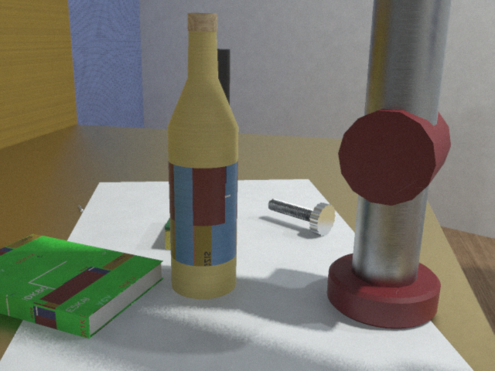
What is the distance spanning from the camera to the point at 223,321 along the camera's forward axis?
51.5 centimetres

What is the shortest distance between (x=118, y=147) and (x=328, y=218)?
72.2 centimetres

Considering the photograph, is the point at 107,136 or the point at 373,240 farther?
the point at 107,136

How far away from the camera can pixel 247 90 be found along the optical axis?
12.327ft

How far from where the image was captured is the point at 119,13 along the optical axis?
13.492 feet

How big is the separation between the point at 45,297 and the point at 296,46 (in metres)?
3.153

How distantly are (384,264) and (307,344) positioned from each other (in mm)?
113

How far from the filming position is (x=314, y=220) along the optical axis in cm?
72.1

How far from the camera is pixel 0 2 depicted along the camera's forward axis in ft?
3.943

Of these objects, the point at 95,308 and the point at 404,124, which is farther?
the point at 95,308

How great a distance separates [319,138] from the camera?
1442mm

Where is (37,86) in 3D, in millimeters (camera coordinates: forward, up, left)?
(1373, 269, 573)

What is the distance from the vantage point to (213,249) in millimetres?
542

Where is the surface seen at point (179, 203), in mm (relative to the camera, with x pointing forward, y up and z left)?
(532, -19, 73)

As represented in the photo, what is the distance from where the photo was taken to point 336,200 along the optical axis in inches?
35.49

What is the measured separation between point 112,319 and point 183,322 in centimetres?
7.3
